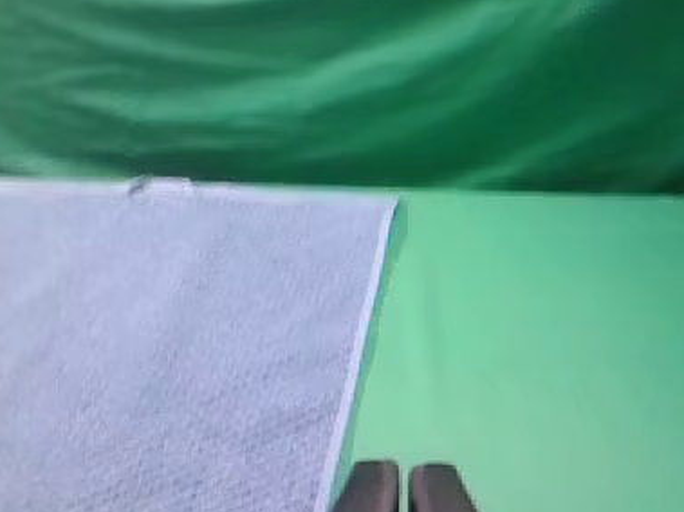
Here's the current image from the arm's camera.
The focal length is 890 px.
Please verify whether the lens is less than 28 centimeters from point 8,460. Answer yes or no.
no
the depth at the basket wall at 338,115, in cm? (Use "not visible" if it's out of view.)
not visible
